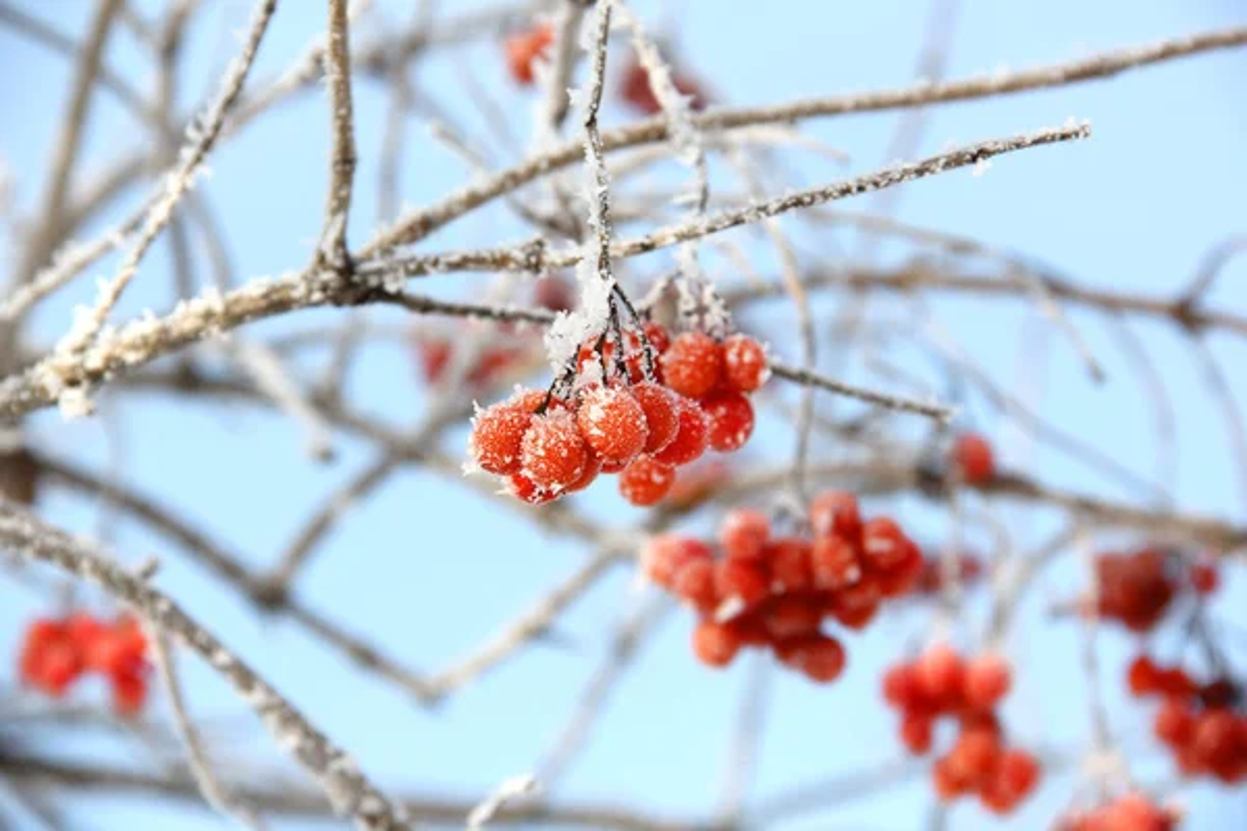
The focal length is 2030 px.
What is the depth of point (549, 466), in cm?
25.6
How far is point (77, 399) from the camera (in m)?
0.303
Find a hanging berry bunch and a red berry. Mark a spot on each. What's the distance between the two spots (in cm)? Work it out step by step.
Hanging berry bunch: at (624, 414), depth ≈ 25.4 cm
Red berry: at (553, 451), depth ≈ 25.6 cm
Gap in the image plane ≈ 1.0 cm
Depth gap = 25.6 - 25.4 = 0.2 cm
Total distance = sqrt(gap in the image plane^2 + depth gap^2) = sqrt(1.0^2 + 0.2^2) = 1.0 cm
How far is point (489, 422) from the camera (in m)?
0.262
